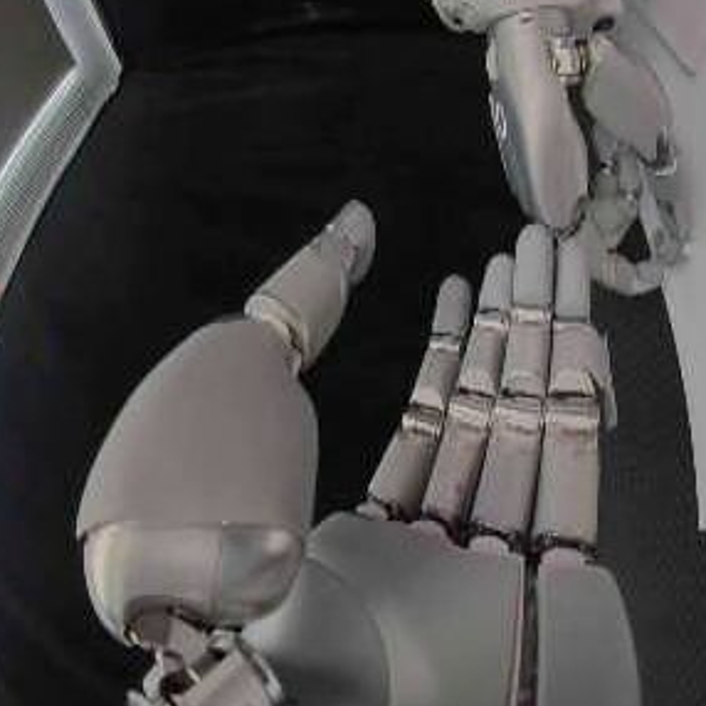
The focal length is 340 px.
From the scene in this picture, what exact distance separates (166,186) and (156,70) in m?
0.762

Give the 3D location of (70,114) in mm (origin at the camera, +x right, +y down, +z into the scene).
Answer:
(-1110, -727, 901)

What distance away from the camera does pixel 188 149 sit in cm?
90.3

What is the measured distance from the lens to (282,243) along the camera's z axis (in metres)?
0.753

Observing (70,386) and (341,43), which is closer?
(70,386)

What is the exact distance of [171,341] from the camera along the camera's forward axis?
66.7 centimetres

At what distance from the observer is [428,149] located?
861 mm

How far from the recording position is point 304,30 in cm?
115.6

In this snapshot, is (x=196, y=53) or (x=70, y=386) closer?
(x=70, y=386)

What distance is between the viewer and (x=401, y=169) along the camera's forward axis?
0.832 metres

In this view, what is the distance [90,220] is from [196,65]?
0.731m

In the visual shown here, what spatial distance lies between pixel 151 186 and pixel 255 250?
1.450 feet

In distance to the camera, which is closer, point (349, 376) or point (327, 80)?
point (349, 376)

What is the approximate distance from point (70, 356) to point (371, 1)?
1442 millimetres

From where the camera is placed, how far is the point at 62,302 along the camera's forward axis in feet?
2.347

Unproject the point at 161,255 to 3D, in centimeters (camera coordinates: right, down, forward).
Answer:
(-48.3, -19.2, 75.4)

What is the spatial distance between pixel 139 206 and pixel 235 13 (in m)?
0.831

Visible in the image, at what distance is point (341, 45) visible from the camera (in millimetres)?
1110

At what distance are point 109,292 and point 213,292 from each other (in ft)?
1.012

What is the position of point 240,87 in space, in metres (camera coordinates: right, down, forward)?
(-0.405, -0.761, 1.022)

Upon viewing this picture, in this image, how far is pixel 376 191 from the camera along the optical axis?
80.4 centimetres
